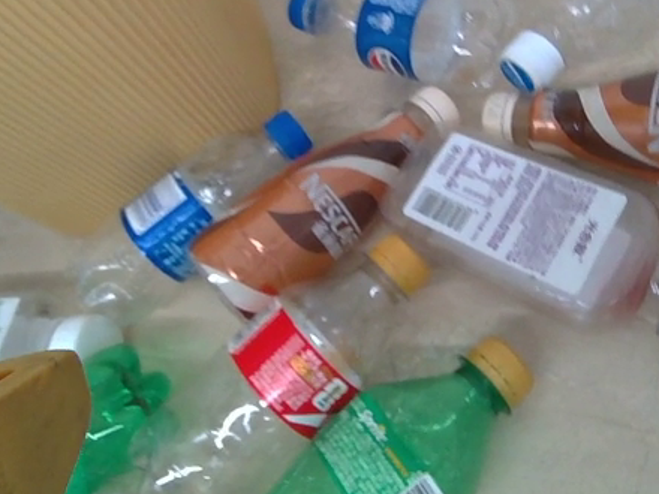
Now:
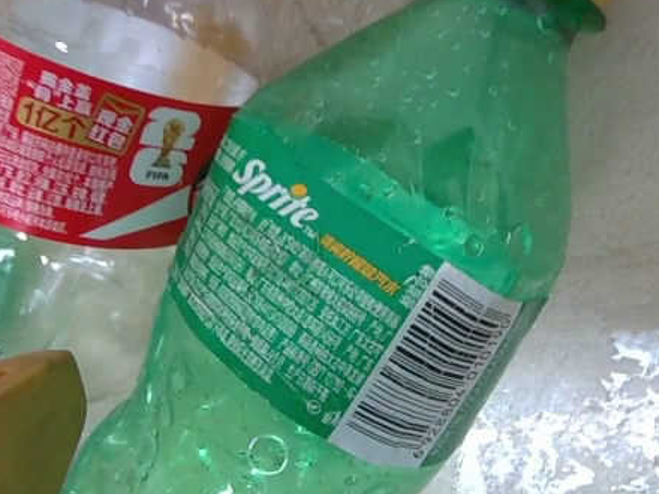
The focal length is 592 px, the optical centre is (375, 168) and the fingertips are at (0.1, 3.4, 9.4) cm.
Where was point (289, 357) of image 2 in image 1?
[360, 487]
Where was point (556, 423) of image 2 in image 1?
out of view
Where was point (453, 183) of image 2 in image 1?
[438, 445]
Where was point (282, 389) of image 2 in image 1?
out of view
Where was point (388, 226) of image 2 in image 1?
[411, 452]
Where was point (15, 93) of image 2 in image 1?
[295, 352]
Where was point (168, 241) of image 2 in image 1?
[310, 434]
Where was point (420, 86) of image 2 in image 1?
[435, 406]
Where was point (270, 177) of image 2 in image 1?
[372, 418]
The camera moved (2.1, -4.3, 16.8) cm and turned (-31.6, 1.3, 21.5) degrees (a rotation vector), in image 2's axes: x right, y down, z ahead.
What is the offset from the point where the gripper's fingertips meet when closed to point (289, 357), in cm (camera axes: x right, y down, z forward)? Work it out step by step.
Same point in image 1: (360, 487)
Lens distortion: small
Without the rotation = (360, 487) rotated by (31.6, -1.3, -21.5) degrees = (396, 129)
Disparity in y = 129 - 357 = -228 px
Pixels from centre = 129 - 168 = -39 px
Depth = (focal length * move down - pixels from centre * move ahead) / disparity = (592 * (-4.3) - (-39) * 16.8) / (-228) = (-2545.6 - (-655.2)) / (-228) = -1890.4 / (-228) = 8.3 cm
Right of the camera = (x - centre x) * depth / focal length = (289 - 375) * 8.3 / 592 = -1.2 cm
Down from the camera = (y - centre y) * depth / focal length = (357 - 168) * 8.3 / 592 = 2.6 cm
Offset = (right, down, depth) - fingertips = (-1.2, 2.6, 8.3) - (0.1, 3.4, 9.4) = (-1.3, -0.8, -1.1) cm
If I closed now, would that point be between the fingertips? maybe
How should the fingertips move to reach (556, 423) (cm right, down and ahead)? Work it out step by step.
Same point in image 1: out of view, so can't triangulate
Depth by eye ~ 13.0 cm
Right of the camera = (x - centre x) * depth / focal length = (556 - 375) * 13.0 / 592 = 4.0 cm
Down from the camera = (y - centre y) * depth / focal length = (423 - 168) * 13.0 / 592 = 5.6 cm
Offset = (right, down, depth) - fingertips = (4.0, 5.6, 13.0) - (0.1, 3.4, 9.4) = (3.9, 2.2, 3.6) cm
If I closed now, would that point be between the fingertips? no
